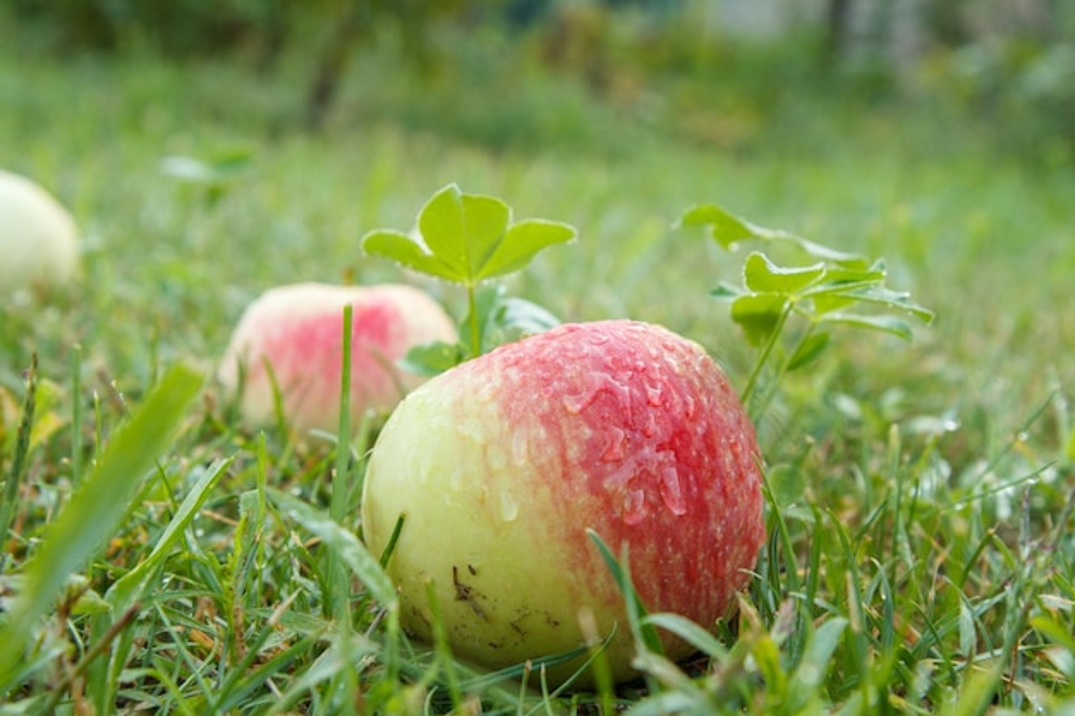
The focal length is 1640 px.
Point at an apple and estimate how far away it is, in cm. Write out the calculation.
Pixel: (558, 483)
Opposite edges: (366, 541), (754, 445)
Apparent span = sqrt((754 - 366)^2 + (541 - 445)^2) = 400 px
Physical span: about 6.8 cm
Distance = focal length * physical span / apparent span = 1640 * 6.8 / 400 = 27.9 cm
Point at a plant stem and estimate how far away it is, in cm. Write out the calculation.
Pixel: (766, 354)
Opposite edges: (744, 404), (790, 301)
Apparent span = sqrt((790 - 744)^2 + (404 - 301)^2) = 113 px
Physical span: about 2.2 cm
Distance = focal length * physical span / apparent span = 1640 * 2.2 / 113 = 31.9 cm
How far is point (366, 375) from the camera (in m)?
0.40
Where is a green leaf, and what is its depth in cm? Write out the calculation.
Pixel: (467, 239)
Opposite edges: (363, 242), (574, 234)
Apparent span = sqrt((574 - 363)^2 + (242 - 234)^2) = 211 px
Physical span: about 4.2 cm
Distance = focal length * physical span / apparent span = 1640 * 4.2 / 211 = 32.6 cm
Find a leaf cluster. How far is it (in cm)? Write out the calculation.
Pixel: (801, 296)
Opposite edges: (679, 222), (911, 333)
Apparent span = sqrt((911 - 679)^2 + (333 - 222)^2) = 257 px
Physical span: about 5.1 cm
Distance = focal length * physical span / apparent span = 1640 * 5.1 / 257 = 32.5 cm
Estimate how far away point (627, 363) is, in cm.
28.7
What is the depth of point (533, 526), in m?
0.27
